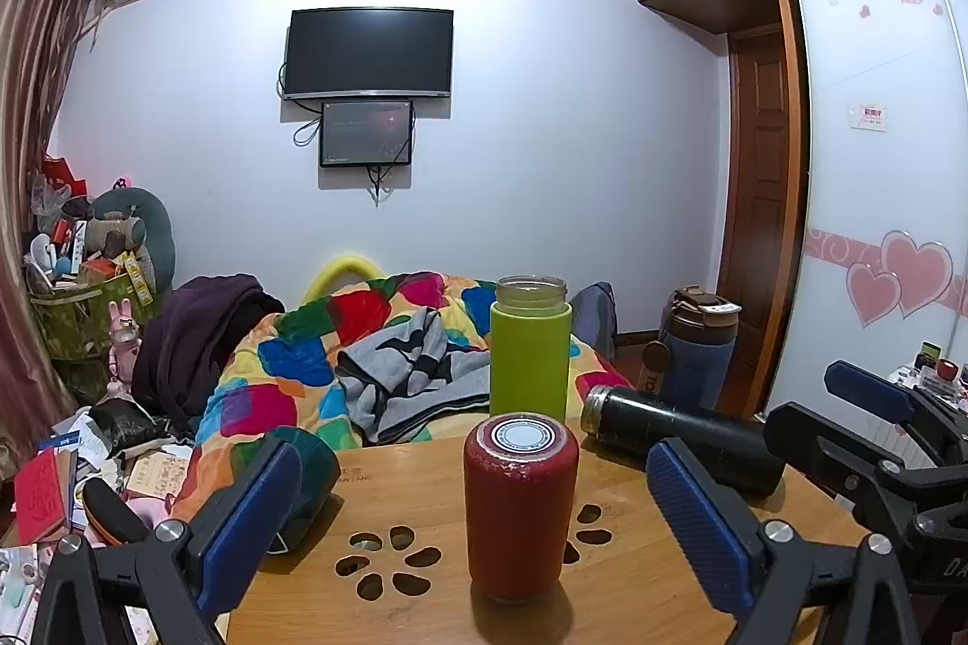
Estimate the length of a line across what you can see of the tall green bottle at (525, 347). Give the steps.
Actual span ≈ 6.0 cm
Edge pixels: (490, 345), (569, 350)
Span in the image = sqrt((569 - 490)^2 + (350 - 345)^2) = 79 px
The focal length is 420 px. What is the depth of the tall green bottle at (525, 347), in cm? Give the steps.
Depth = focal length * actual span / span in the image = 420 * 6.0 / 79 = 31.9 cm
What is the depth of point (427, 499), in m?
0.344
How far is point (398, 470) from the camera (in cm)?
38.2
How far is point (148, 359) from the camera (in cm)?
70.3
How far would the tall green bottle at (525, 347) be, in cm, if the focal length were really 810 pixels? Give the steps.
Depth = focal length * actual span / span in the image = 810 * 6.0 / 79 = 61.5 cm
